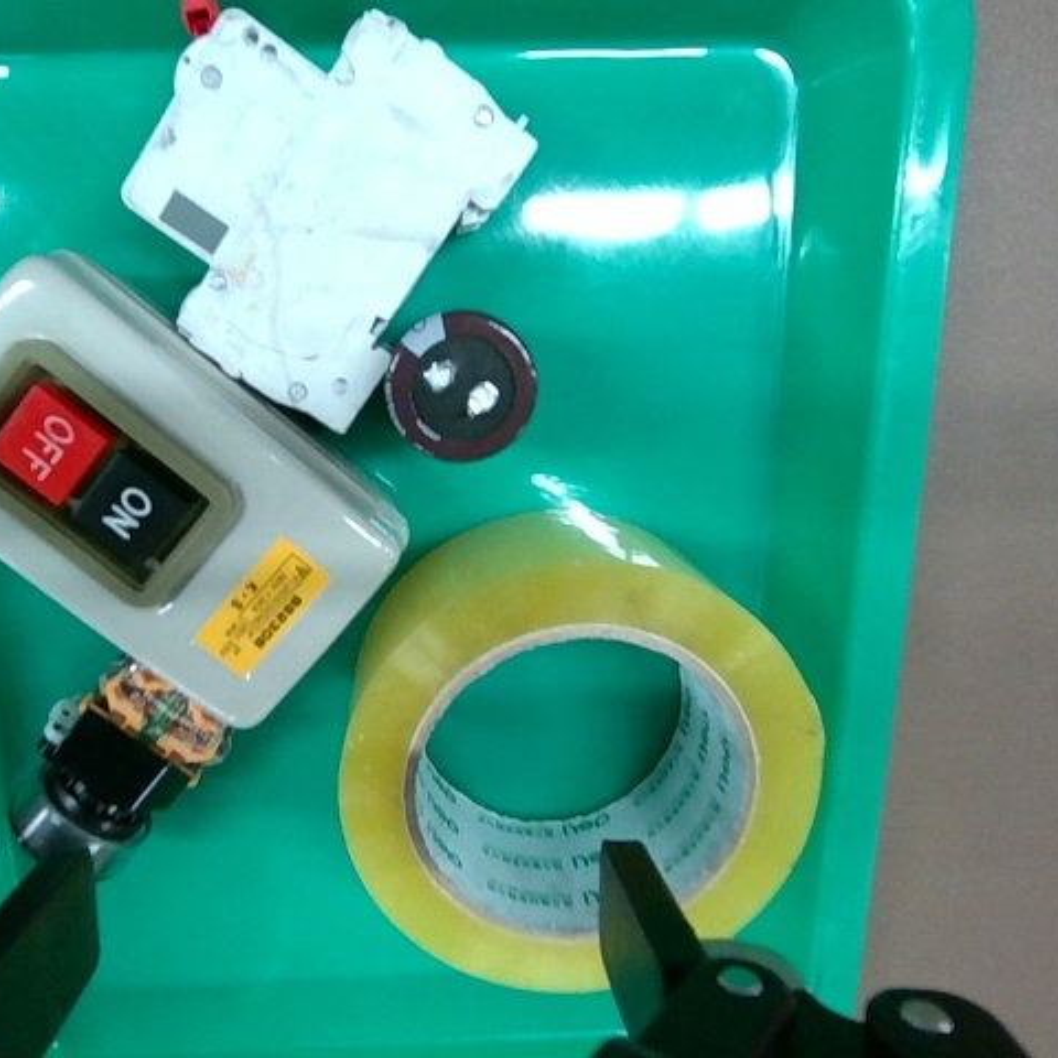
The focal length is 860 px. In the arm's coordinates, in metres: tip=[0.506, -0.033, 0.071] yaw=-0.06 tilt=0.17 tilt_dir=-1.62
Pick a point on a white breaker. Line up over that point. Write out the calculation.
White breaker: at (327, 210)
Going straight down, the gripper lands at: (359, 776)
Offset right in the image ≈ -0.003 m
Offset up in the image ≈ 0.123 m
Image right, in the arm's axes = (cos(yaw), sin(yaw)) = (cos(-0.06), sin(-0.06)) = (0.998, -0.060)
Image up, in the arm's axes = (-sin(yaw), cos(yaw)) = (0.060, 0.998)
Move = offset right · image right + offset up · image up = -0.003 · (0.998, -0.060) + 0.123 · (0.060, 0.998) = (0.004, 0.123) m
New position = tip + move = (0.506, -0.033) + (0.004, 0.123) = (0.510, 0.090) m
Length of the move = √(0.004² + 0.123²) = 0.123 m
Lined up before the move (within 0.02 m)? 0.123 ≥ 0.02, so no
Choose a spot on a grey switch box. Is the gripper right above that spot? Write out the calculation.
Grey switch box: at (146, 514)
Going straight down, the gripper lands at: (359, 776)
Offset right in the image ≈ -0.041 m
Offset up in the image ≈ 0.064 m
Image right, in the arm's axes = (cos(yaw), sin(yaw)) = (cos(-0.06), sin(-0.06)) = (0.998, -0.060)
Image up, in the arm's axes = (-sin(yaw), cos(yaw)) = (0.060, 0.998)
Move = offset right · image right + offset up · image up = -0.041 · (0.998, -0.060) + 0.064 · (0.060, 0.998) = (-0.037, 0.066) m
New position = tip + move = (0.506, -0.033) + (-0.037, 0.066) = (0.469, 0.033) m
Length of the move = √((-0.037)² + 0.066²) = 0.076 m
Lined up (within 0.02 m)? 0.076 ≥ 0.02, so no
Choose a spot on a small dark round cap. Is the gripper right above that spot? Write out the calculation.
Small dark round cap: at (459, 391)
Going straight down, the gripper lands at: (359, 776)
Offset right in the image ≈ 0.023 m
Offset up in the image ≈ 0.087 m
Image right, in the arm's axes = (cos(yaw), sin(yaw)) = (cos(-0.06), sin(-0.06)) = (0.998, -0.060)
Image up, in the arm's axes = (-sin(yaw), cos(yaw)) = (0.060, 0.998)
Move = offset right · image right + offset up · image up = 0.023 · (0.998, -0.060) + 0.087 · (0.060, 0.998) = (0.028, 0.085) m
New position = tip + move = (0.506, -0.033) + (0.028, 0.085) = (0.534, 0.052) m
Length of the move = √(0.028² + 0.085²) = 0.089 m
Lined up (within 0.02 m)? 0.089 ≥ 0.02, so no
